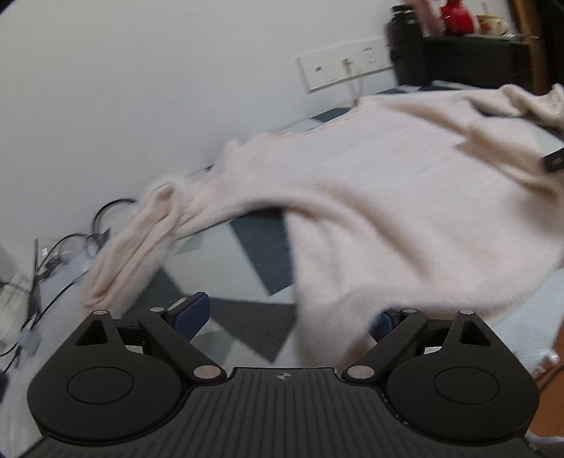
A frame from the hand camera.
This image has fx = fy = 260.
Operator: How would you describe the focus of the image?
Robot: The image is somewhat soft and slightly blurry overall.
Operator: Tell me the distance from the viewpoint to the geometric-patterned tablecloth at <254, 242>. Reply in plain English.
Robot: Close to 28.2 centimeters.
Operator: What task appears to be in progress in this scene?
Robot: A long-sleeved garment spread out on a table appears to be being handled, possibly for folding.
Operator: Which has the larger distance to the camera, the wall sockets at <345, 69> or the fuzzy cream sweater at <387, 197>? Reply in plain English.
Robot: The wall sockets is more distant.
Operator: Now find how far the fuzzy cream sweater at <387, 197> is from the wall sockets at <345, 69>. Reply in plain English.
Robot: Approximately 49.2 centimeters.
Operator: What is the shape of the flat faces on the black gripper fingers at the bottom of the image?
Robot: Rounded, with circular outlines
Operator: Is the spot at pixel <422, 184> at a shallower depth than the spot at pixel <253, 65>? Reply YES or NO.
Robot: YES
